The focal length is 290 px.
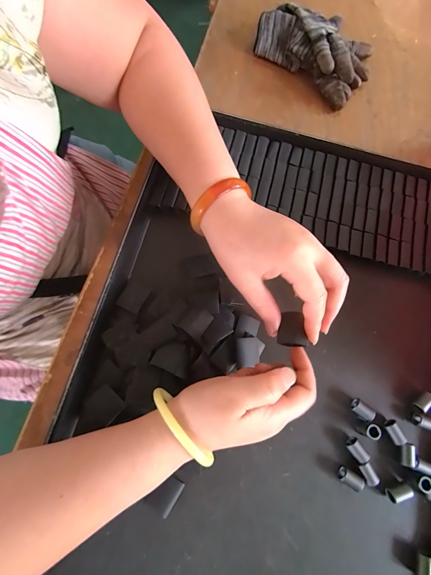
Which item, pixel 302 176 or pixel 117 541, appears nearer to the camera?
pixel 117 541

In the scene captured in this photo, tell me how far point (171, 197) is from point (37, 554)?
0.322 metres

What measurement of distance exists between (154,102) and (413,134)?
36.9 cm

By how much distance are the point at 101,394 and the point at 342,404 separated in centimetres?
24.6

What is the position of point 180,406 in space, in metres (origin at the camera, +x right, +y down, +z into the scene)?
(-0.025, 0.086, 0.209)

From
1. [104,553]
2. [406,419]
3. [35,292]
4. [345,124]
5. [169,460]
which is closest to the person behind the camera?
[169,460]

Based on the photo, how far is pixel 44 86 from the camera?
0.771 feet

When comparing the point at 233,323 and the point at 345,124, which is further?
the point at 345,124

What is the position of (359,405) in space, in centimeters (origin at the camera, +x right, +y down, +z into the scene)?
(14.5, 12.0, 29.2)

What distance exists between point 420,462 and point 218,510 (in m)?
0.202

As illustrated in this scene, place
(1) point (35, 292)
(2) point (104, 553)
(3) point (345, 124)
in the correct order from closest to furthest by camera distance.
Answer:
1. (2) point (104, 553)
2. (1) point (35, 292)
3. (3) point (345, 124)

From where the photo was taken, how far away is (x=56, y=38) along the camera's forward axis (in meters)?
0.229

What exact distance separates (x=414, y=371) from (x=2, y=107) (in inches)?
17.89

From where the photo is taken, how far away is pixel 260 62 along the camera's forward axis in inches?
16.77

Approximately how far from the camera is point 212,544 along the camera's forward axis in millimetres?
258

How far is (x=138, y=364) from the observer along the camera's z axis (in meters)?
0.284

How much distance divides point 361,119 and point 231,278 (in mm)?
338

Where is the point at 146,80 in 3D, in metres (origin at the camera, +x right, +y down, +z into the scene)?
(-0.064, -0.192, 0.268)

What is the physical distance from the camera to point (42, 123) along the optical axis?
0.260m

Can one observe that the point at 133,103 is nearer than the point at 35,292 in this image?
Yes

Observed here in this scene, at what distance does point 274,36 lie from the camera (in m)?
0.411

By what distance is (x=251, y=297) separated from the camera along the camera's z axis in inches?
9.72

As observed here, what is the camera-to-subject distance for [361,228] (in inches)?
13.59
